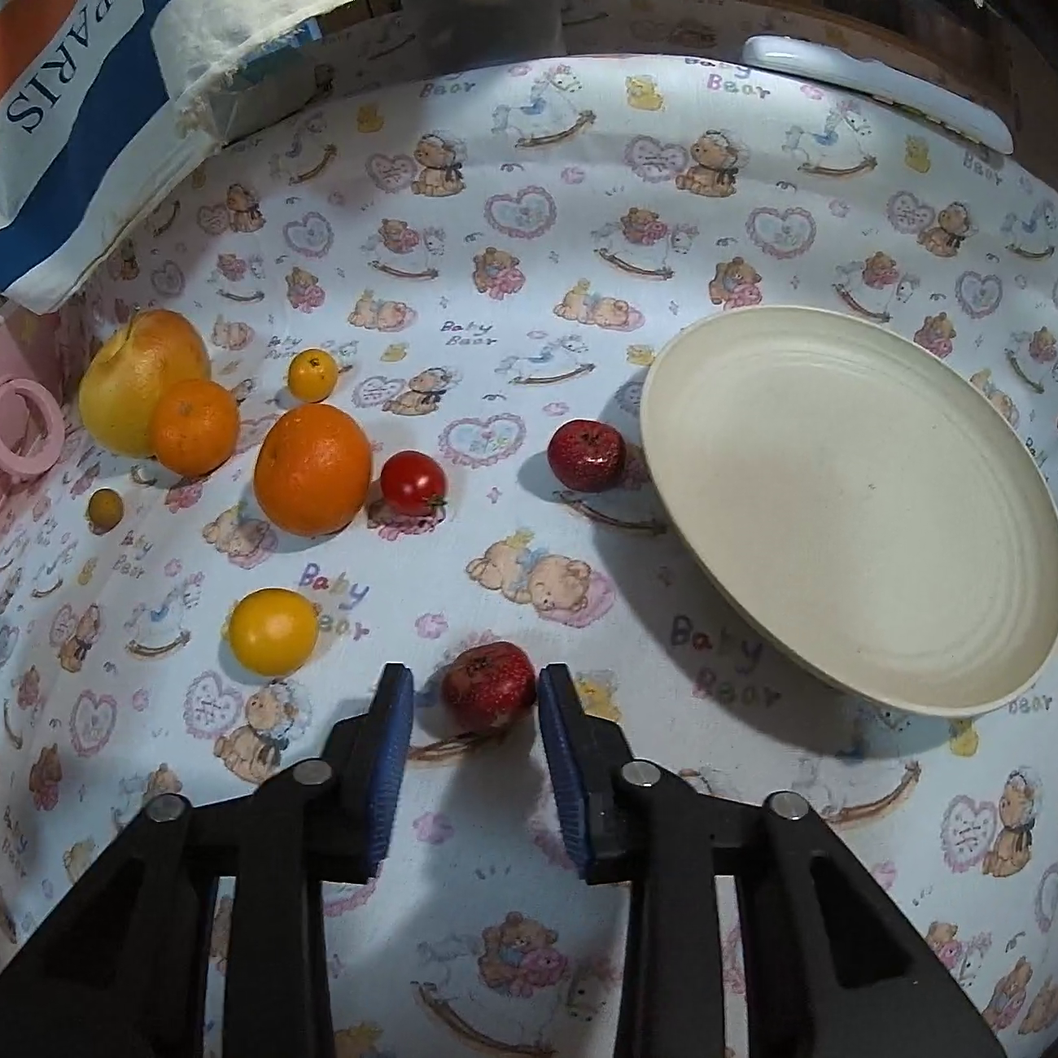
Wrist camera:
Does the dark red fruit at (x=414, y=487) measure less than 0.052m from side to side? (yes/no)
yes
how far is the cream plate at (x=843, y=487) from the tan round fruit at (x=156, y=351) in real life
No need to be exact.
0.33m
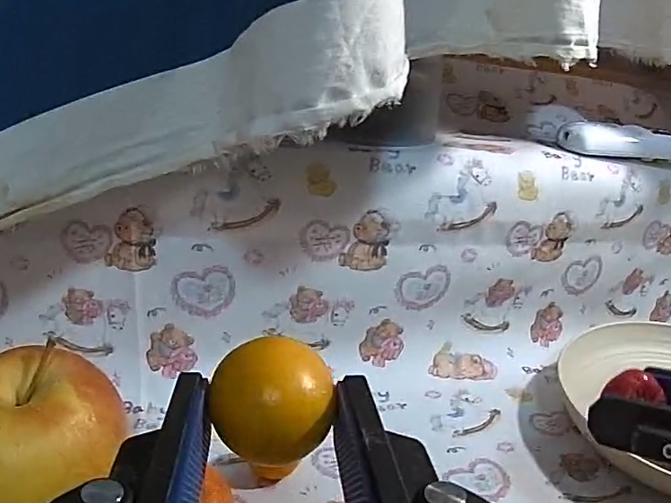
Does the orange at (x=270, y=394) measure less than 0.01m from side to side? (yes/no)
no
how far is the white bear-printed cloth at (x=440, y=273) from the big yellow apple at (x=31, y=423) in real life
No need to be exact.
0.24m
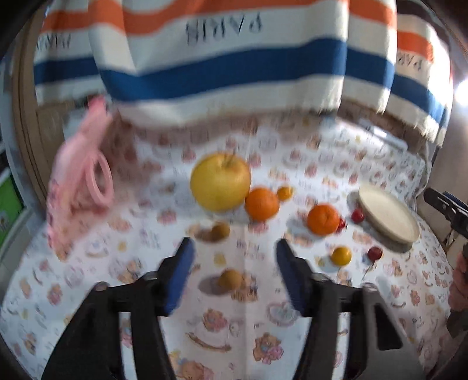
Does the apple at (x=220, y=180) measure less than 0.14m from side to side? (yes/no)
yes
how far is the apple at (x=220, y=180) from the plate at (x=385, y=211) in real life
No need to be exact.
0.39m
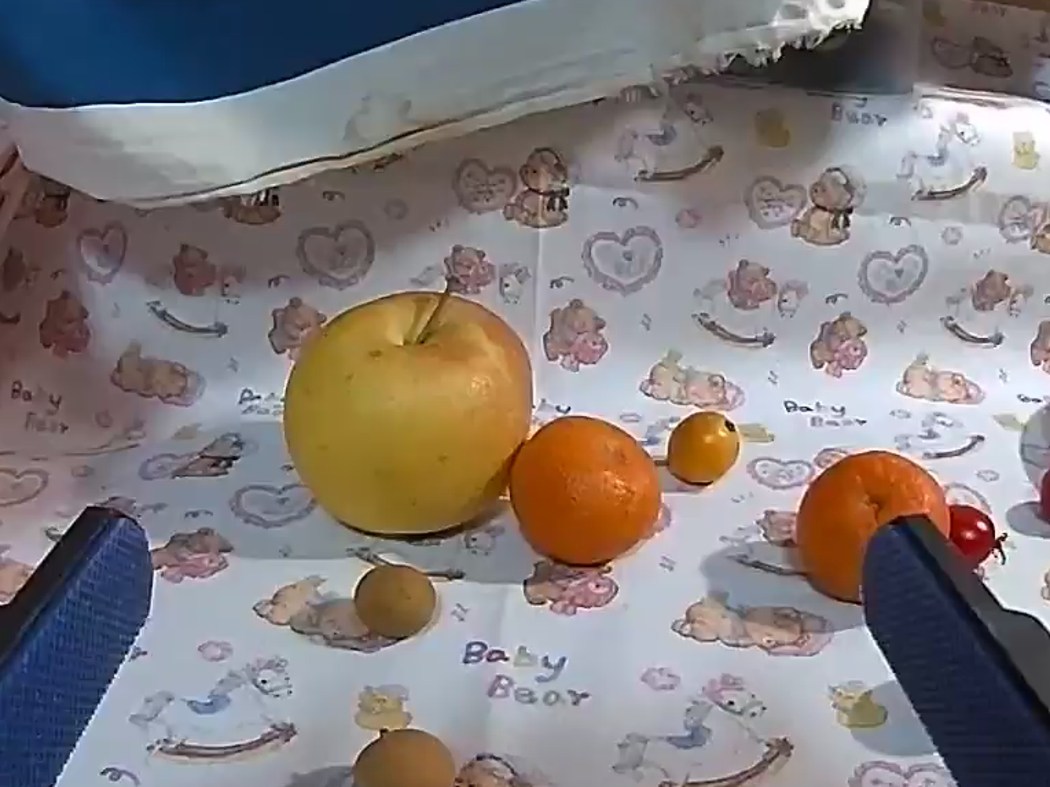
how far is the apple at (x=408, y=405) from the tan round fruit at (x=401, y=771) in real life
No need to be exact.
0.12m
